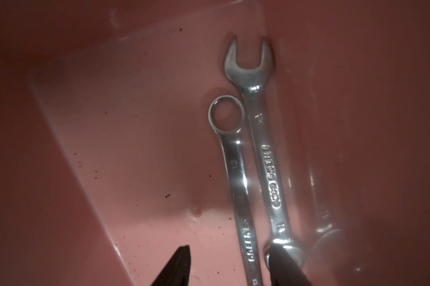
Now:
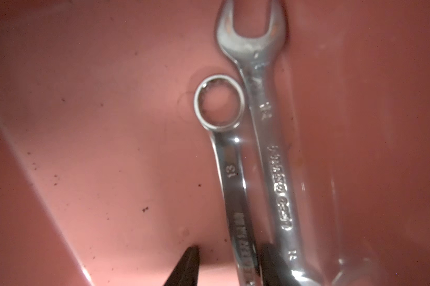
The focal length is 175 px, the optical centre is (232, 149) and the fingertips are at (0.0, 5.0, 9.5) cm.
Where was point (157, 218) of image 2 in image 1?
[176, 203]
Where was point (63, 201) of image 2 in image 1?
[101, 192]
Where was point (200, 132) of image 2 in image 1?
[211, 135]
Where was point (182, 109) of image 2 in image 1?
[198, 118]
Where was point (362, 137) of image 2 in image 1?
[328, 137]
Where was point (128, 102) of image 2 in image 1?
[156, 113]
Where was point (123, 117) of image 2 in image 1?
[152, 125]
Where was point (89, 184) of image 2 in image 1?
[123, 177]
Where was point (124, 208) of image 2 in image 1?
[151, 196]
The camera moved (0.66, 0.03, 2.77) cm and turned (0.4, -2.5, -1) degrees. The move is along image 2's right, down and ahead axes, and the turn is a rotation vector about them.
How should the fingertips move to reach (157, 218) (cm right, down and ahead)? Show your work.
In image 1: (176, 203)
Lens distortion: small
Without the rotation = (176, 203) rotated by (-0.4, 2.5, 1) degrees = (183, 203)
Disparity in x = 183 − 157 = 26 px
Pixels from centre = 183 − 232 = -49 px
Depth = (focal length × move right − pixels from centre × move ahead) / disparity = (175 × 0.66 − (-49) × 2.77) / 26 = (115.5 − (-135.73)) / 26 = 251.23 / 26 = 9.7 cm
Right of the camera ≈ -4.2 cm
Down from the camera ≈ 3.6 cm
From the fingertips = (right, down, depth) − fingertips = (-4.2, 3.6, 9.7) − (0.0, 5.0, 9.5) = (-4.2, -1.4, 0.2) cm
Between the fingers? maybe
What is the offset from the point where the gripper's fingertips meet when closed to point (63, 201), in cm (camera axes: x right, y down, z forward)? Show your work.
In image 1: (101, 192)
Lens distortion: small
Without the rotation = (101, 192) rotated by (-0.4, 2.5, 1) degrees = (112, 190)
Disparity in x = 112 − 63 = 49 px
Pixels from centre = 112 − 232 = -120 px
Depth = (focal length × move right − pixels from centre × move ahead) / disparity = (175 × 0.66 − (-120) × 2.77) / 49 = (115.5 − (-332.4)) / 49 = 447.9 / 49 = 9.1 cm
Right of the camera = (x − centre x) × depth / focal length = (63 − 232) × 9.1 / 175 = -8.8 cm
Down from the camera = (y − centre y) × depth / focal length = (201 − 149) × 9.1 / 175 = 2.7 cm
From the fingertips = (right, down, depth) − fingertips = (-8.8, 2.7, 9.1) − (0.0, 5.0, 9.5) = (-8.8, -2.3, -0.4) cm
Between the fingers? no
